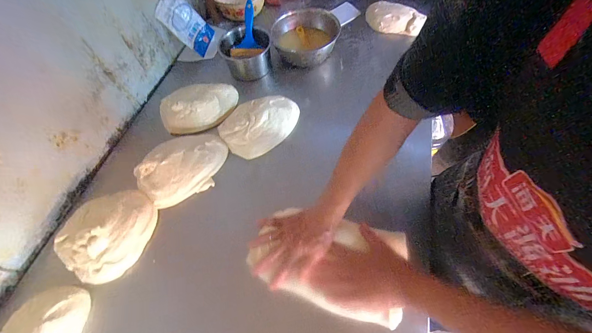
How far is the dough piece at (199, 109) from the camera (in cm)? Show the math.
Endpoints: (160, 117), (238, 96)
Physical size ~ 22.1 cm
Size in the image = sqrt((238 - 160)**2 + (117 - 96)**2) = 81 px
Focal length ~ 250 px
Distance = focal length * physical size / size in the image = 250 * 22.1 / 81 = 68.2 cm
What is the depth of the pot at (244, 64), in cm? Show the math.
Endpoints: (244, 26), (244, 81)
Physical size ~ 16.5 cm
Size in the image = 81 - 26 = 55 px
Distance = focal length * physical size / size in the image = 250 * 16.5 / 55 = 75.0 cm
